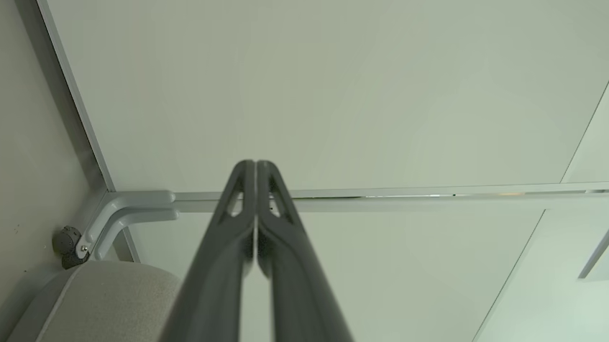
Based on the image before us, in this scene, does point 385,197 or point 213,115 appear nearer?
point 213,115

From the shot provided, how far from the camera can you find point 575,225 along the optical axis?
42.35 inches

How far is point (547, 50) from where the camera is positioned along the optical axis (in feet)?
2.402

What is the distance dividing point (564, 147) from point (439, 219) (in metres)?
0.322

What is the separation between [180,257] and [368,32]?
81.7 centimetres

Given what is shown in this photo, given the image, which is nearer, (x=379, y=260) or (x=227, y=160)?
(x=227, y=160)

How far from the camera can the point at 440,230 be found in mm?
1054

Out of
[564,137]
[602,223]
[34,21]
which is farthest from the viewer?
[602,223]

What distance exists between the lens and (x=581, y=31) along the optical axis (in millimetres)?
713

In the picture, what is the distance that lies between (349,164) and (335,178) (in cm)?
5.2

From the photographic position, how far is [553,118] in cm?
83.4

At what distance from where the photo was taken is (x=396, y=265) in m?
1.131

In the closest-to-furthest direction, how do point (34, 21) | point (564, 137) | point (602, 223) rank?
1. point (34, 21)
2. point (564, 137)
3. point (602, 223)

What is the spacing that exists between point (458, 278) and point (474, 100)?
63.5 centimetres

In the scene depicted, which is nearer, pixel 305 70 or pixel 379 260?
pixel 305 70

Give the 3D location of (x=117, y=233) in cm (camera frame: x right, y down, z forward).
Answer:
(-50.0, 17.1, 89.7)

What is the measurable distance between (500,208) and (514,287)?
38.2cm

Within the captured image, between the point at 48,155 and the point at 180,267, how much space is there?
54.1 cm

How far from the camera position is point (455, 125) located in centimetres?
83.0

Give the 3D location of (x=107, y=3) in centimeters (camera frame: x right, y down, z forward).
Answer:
(-36.9, -32.0, 60.4)

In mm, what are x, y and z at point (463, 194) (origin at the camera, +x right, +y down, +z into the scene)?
(395, 58, 965)

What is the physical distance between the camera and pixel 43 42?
682mm

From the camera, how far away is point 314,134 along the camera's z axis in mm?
820
